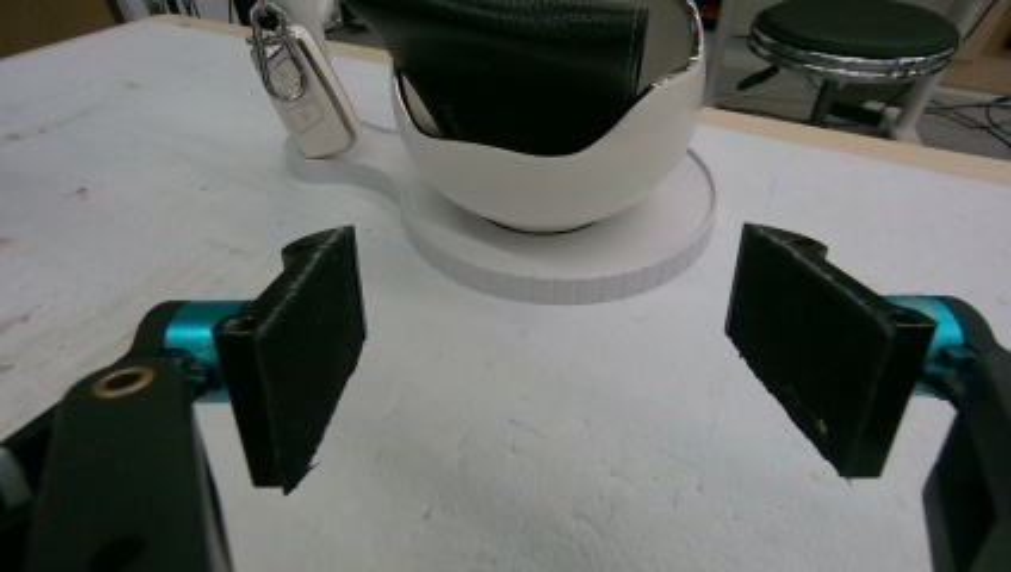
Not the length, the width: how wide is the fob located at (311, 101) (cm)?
3.5 centimeters

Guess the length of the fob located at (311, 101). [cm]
6.8 centimeters

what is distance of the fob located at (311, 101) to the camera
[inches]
11.3 inches

